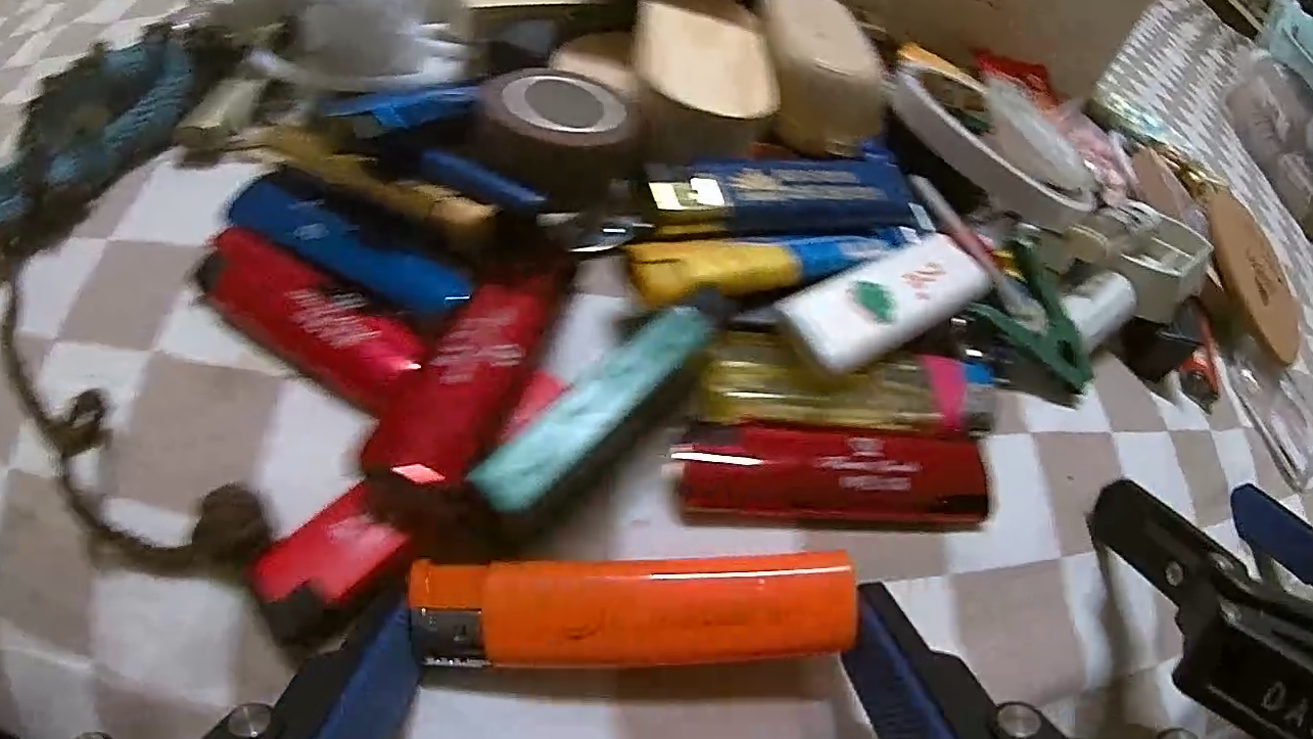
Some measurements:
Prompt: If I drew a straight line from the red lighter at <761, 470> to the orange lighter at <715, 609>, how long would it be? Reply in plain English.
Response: Close to 1.5 inches.

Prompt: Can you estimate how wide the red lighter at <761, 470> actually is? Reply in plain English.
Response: That'd be about 0.8 inches.

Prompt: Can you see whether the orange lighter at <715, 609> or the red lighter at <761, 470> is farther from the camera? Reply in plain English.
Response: Farther: the red lighter

